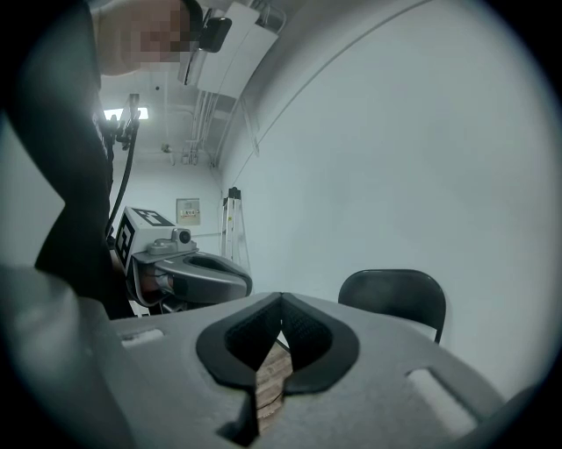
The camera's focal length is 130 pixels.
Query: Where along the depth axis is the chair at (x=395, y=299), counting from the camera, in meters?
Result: 0.361 m
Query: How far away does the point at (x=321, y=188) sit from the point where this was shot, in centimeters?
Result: 66.8 cm
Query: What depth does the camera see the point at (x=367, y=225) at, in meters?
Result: 0.492 m
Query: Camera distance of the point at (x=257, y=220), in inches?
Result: 51.1 in
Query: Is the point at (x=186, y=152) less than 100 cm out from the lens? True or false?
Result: false
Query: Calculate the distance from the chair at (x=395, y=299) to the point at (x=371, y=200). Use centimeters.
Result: 39.7 cm
